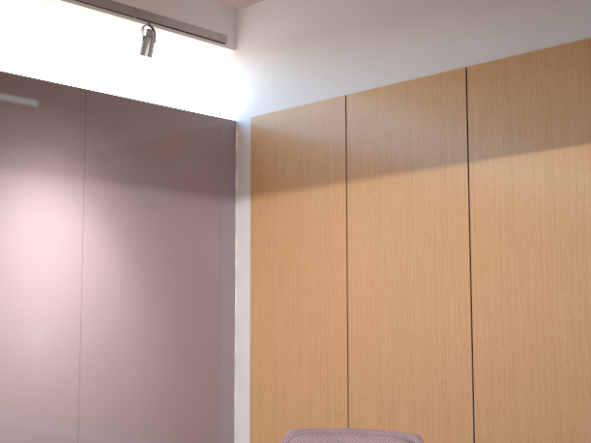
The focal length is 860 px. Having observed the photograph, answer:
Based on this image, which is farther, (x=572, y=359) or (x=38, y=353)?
(x=38, y=353)

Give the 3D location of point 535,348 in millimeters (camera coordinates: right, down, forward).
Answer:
(1514, 805, 5488)

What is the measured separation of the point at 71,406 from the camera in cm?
621

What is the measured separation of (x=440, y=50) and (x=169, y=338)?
307cm

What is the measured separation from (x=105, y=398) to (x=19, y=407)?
716mm

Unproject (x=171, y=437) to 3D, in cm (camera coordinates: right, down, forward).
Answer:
(-100, 174, 685)

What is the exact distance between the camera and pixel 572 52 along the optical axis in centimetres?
548

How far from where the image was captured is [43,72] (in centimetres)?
662

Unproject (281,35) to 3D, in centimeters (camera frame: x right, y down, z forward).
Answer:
(-12, -158, 731)

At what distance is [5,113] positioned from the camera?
6.00 metres

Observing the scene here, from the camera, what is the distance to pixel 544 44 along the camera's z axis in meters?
5.62

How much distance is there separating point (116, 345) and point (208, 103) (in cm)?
249

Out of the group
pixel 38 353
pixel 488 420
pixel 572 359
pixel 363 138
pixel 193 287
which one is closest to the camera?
pixel 572 359

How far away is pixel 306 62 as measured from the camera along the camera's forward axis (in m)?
7.09

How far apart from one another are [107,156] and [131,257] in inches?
32.0

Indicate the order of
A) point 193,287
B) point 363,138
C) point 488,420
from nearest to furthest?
point 488,420
point 363,138
point 193,287

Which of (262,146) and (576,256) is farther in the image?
(262,146)

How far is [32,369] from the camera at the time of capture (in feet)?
19.7

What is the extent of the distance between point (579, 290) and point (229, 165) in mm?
3330

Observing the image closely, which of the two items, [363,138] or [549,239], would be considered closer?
[549,239]

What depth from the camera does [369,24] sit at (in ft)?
21.8

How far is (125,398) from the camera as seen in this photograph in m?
6.55

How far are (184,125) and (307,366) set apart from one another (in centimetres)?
224
